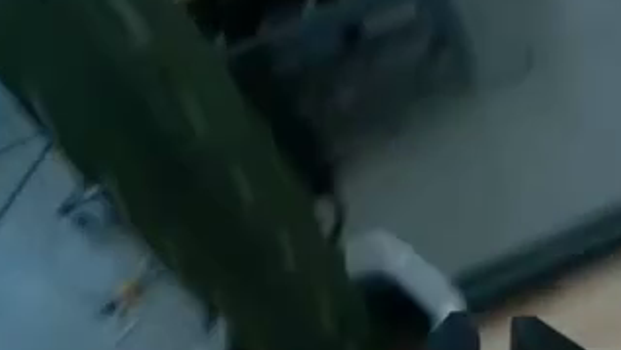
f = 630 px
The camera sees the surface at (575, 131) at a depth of 2.05 metres.
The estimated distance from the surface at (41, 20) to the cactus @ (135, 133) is 0.04 metres.
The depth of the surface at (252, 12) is 2.82 metres.
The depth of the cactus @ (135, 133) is 0.22 metres.
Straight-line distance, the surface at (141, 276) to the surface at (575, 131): 1.70 metres.
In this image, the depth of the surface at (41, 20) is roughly 0.20 metres.
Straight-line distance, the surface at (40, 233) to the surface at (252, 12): 1.54 metres.
